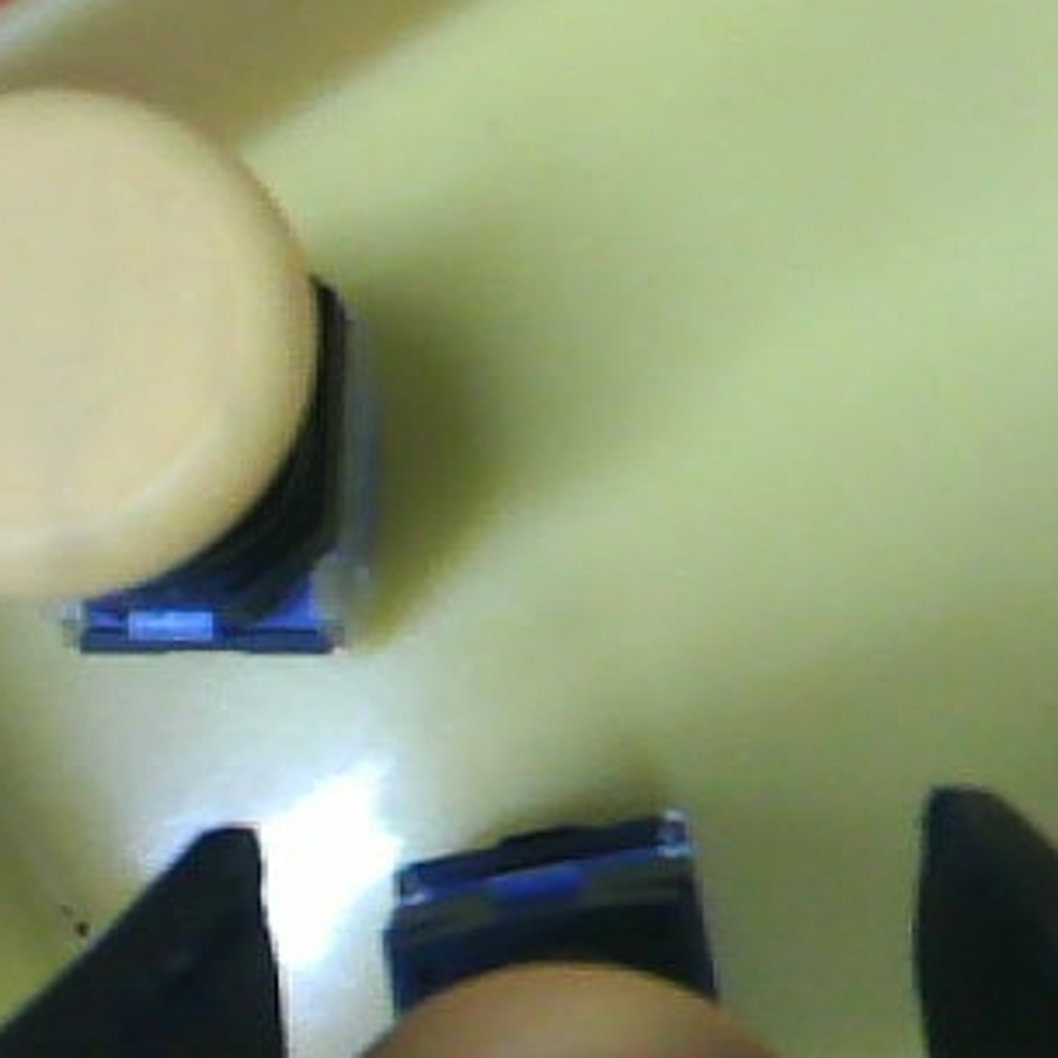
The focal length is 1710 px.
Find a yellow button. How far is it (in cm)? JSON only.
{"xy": [46, 321], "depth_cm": 12.7}
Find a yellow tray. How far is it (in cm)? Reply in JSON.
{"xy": [1004, 217], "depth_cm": 20.9}
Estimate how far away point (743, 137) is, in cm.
21.0
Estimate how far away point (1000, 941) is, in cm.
9.7
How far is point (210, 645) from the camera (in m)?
0.173
